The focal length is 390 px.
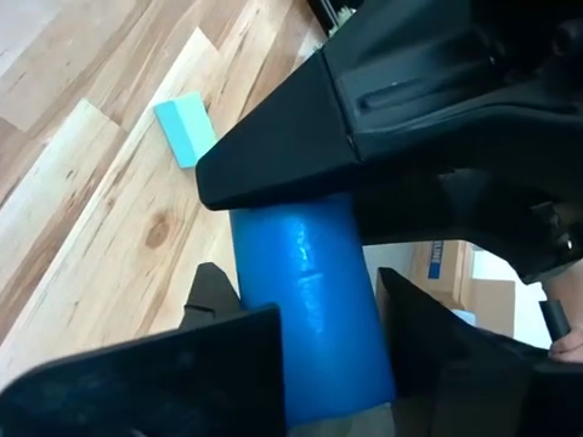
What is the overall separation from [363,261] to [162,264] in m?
0.307

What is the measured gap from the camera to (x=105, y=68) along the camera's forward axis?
1.078ft

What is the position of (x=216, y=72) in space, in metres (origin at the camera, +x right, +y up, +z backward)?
(-0.079, 0.156, -0.426)

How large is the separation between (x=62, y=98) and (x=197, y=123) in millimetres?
104

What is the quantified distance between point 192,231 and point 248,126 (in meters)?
0.322

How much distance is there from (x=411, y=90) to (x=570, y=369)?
0.051 metres

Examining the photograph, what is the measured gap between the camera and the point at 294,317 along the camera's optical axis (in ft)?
0.257

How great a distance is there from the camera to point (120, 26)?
1.118 ft

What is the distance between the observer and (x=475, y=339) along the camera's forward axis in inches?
2.62

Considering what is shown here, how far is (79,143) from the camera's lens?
310 mm

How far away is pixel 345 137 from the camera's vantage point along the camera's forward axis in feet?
0.239

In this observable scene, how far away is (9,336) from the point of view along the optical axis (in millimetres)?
269

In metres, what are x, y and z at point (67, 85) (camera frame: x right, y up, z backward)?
(-0.168, 0.100, -0.305)

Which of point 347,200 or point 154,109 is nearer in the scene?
point 347,200

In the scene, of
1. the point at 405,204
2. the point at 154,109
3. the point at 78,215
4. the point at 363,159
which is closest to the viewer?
the point at 363,159

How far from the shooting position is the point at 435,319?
75 mm

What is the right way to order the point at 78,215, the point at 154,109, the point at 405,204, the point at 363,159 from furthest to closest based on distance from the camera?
1. the point at 154,109
2. the point at 78,215
3. the point at 405,204
4. the point at 363,159

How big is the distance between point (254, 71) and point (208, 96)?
8.8 cm

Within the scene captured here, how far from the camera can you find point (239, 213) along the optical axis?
0.289ft

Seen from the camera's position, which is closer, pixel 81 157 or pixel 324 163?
pixel 324 163

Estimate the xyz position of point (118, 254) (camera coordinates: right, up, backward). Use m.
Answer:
(-0.141, -0.029, -0.331)

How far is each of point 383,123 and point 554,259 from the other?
95mm
